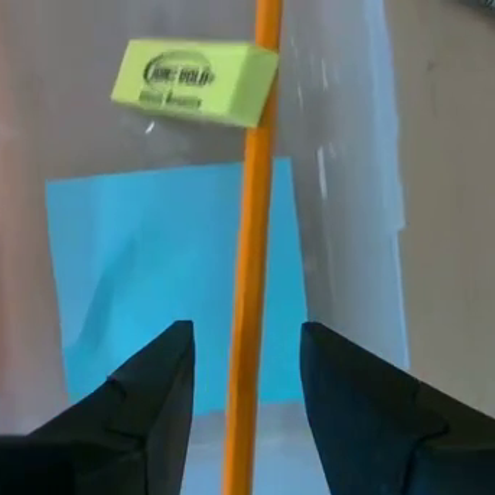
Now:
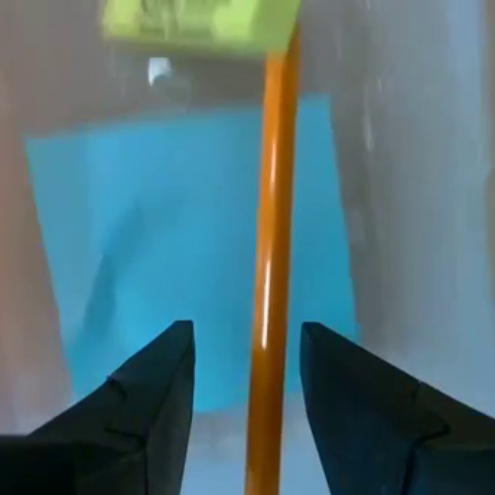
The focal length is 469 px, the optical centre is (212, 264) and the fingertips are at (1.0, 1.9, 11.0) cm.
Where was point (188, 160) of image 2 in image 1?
[176, 205]
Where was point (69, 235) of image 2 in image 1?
[76, 262]
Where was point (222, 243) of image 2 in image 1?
[201, 271]
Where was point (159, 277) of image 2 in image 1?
[147, 298]
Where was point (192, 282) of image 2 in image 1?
[175, 301]
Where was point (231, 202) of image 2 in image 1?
[210, 239]
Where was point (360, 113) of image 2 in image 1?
[316, 170]
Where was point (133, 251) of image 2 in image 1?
[127, 276]
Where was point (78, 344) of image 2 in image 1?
[75, 354]
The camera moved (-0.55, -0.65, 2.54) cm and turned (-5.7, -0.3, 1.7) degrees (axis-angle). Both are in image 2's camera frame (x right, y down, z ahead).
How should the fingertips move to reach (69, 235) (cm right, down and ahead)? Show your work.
In image 1: (76, 262)
Lens distortion: small
Corrected for the turn = (76, 262) rotated by (5.7, 0.3, -1.7) degrees = (77, 219)
Disparity in y = 219 − 235 = -16 px
Pixels from centre = 219 − 264 = -45 px
Depth = (focal length × move down − pixels from centre × move ahead) / disparity = (469 × (-0.65) − (-45) × 2.54) / (-16) = (-304.85 − (-114.3)) / (-16) = -190.55 / (-16) = 11.9 cm
Right of the camera = (x − centre x) × depth / focal length = (69 − 212) × 11.9 / 469 = -3.6 cm
Down from the camera = (y − centre y) × depth / focal length = (235 − 264) × 11.9 / 469 = -0.7 cm
Offset = (right, down, depth) − fingertips = (-3.6, -0.7, 11.9) − (1.0, 1.9, 11.0) = (-4.6, -2.6, 0.9) cm
Would closing now pinch that exact spot? no
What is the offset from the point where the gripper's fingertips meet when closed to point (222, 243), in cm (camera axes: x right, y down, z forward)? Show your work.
In image 1: (201, 271)
Lens distortion: small
Corrected for the turn = (201, 271) rotated by (5.7, 0.3, -1.7) degrees = (203, 225)
Disparity in x = 203 − 222 = -19 px
Pixels from centre = 203 − 212 = -9 px
Depth = (focal length × move right − pixels from centre × move ahead) / disparity = (469 × (-0.55) − (-9) × 2.54) / (-19) = (-257.95 − (-22.86)) / (-19) = -235.09 / (-19) = 12.4 cm
Right of the camera = (x − centre x) × depth / focal length = (222 − 212) × 12.4 / 469 = 0.3 cm
Down from the camera = (y − centre y) × depth / focal length = (243 − 264) × 12.4 / 469 = -0.6 cm
Offset = (right, down, depth) − fingertips = (0.3, -0.6, 12.4) − (1.0, 1.9, 11.0) = (-0.7, -2.5, 1.4) cm
Would closing now pinch that exact spot? no
